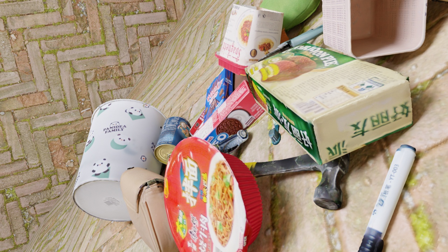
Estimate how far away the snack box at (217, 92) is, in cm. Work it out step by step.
Opposite edges: (225, 69), (203, 122)
True size ≈ 13.5 cm
Size in the image = √((225 - 203)² + (122 - 69)²) = 57 px
Focal length ≈ 320 px
Depth = focal length × true size / size in the image = 320 × 13.5 / 57 = 75.8 cm
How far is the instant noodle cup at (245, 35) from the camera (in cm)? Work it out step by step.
Opposite edges: (262, 8), (238, 74)
True size ≈ 14.2 cm
Size in the image = √((262 - 238)² + (74 - 8)²) = 70 px
Depth = focal length × true size / size in the image = 320 × 14.2 / 70 = 64.9 cm
